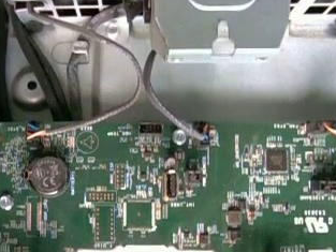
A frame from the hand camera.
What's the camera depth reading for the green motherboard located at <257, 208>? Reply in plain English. The image puts the green motherboard located at <257, 208> at a depth of 231 mm.
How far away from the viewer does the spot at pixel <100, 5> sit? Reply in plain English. Looking through the camera, the spot at pixel <100, 5> is about 239 mm away.
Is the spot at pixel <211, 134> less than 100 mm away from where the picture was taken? nope
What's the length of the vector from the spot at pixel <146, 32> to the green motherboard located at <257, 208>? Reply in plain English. The direct distance between the spot at pixel <146, 32> and the green motherboard located at <257, 208> works out to 120 mm.
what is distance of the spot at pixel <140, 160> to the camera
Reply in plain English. The spot at pixel <140, 160> sits 232 mm from the camera.
